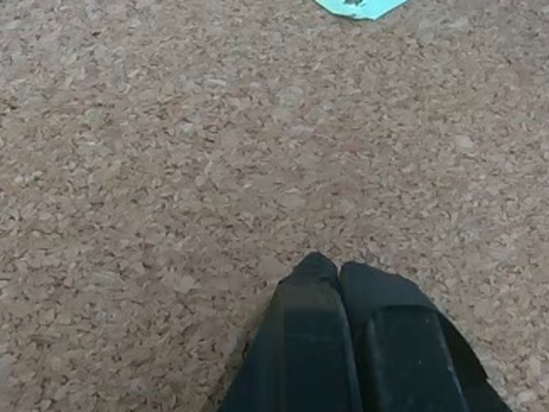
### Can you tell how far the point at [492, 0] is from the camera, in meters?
Estimated at 0.156 meters.

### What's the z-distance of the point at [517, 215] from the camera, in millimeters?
119 millimeters.

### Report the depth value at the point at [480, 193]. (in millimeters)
Depth: 121 millimeters.

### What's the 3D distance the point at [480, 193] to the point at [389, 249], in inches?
I'd say 0.9 inches.

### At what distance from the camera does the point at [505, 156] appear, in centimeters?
Depth: 12.7 centimeters.

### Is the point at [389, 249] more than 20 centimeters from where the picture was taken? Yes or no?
No.

